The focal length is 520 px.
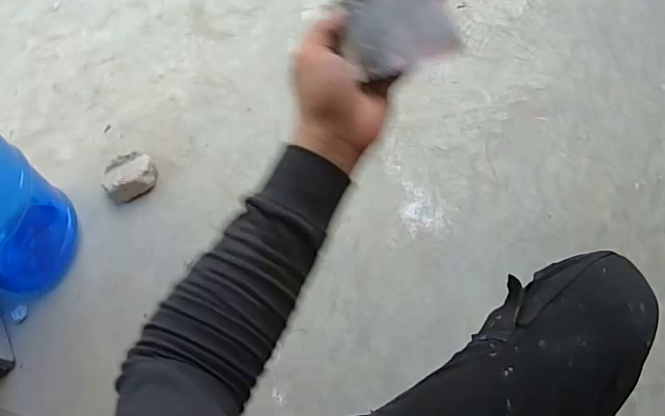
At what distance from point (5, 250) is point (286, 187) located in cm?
88.1

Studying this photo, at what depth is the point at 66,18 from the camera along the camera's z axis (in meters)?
1.362

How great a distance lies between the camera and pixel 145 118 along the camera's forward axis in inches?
45.18

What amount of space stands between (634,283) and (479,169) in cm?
62.2

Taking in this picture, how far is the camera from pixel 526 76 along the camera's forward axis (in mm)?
1081

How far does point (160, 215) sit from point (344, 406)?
53.6 cm

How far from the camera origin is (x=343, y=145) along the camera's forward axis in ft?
1.354

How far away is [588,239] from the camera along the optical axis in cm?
90.2

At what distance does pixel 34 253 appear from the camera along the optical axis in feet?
3.130

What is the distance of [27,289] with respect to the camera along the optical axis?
3.107ft

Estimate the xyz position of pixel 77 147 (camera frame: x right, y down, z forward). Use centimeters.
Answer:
(-61.4, -14.4, 113.9)

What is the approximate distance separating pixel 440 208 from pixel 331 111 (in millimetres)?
608

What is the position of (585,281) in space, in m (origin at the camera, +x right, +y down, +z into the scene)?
(0.223, 0.065, 0.411)

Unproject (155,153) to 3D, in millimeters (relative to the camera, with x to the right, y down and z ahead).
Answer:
(-396, -122, 1110)

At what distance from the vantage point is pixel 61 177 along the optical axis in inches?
43.32

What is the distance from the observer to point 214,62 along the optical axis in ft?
3.939
